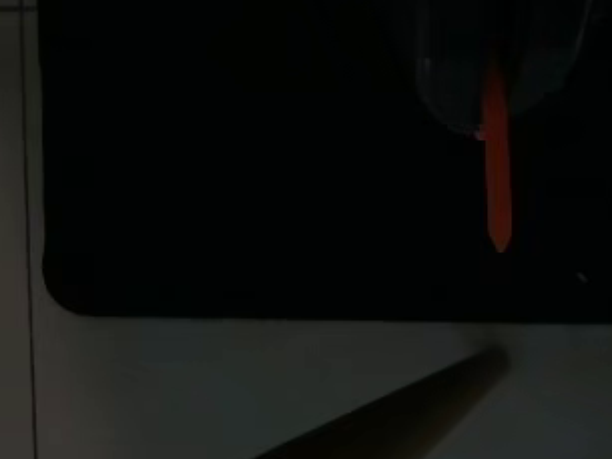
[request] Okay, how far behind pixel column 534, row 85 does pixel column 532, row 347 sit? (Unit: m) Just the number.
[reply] 0.57
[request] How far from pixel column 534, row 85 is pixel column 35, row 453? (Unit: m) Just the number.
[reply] 0.76
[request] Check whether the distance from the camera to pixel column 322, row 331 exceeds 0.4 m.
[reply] Yes
